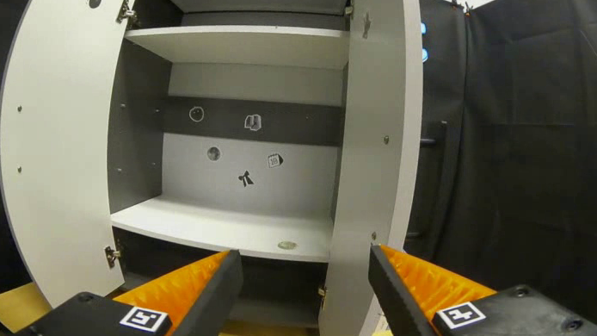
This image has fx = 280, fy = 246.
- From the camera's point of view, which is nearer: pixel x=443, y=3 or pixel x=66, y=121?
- Pixel x=66, y=121
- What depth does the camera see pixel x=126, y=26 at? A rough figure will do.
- 42 centimetres
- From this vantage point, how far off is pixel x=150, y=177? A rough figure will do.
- 68 centimetres
